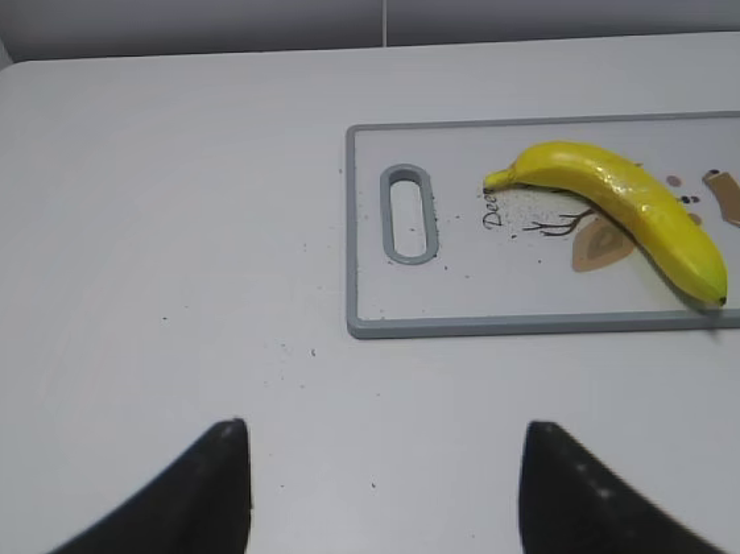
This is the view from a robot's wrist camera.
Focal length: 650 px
Query: With 20 centimeters more along my pointing direction, would I still be short of the cutting board seen at (569,317)?
(1) No (2) Yes
Result: 2
Query: State the lateral offset of the cutting board seen at (569,317) with respect to the gripper tips.
(1) right by 13 centimeters (2) left by 13 centimeters
Result: 1
